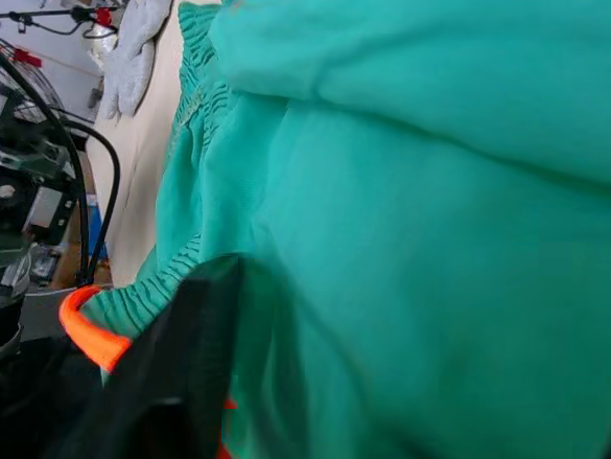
1. Taking depth into account, what's the distance between point 125,364 and point 5,245, in meters? Round it.
~0.23 metres.
2. Looking at this photo, what's the depth of point 321,331, in meters? Round it.
~0.08 metres.
3. Is point 108,354 more than 0.2 metres from where the picture was taken? Write 1 for yes and 0 for no.
0
4. In the actual world, point 108,354 is how far from point 250,175, in meters? Round it.
~0.06 metres.
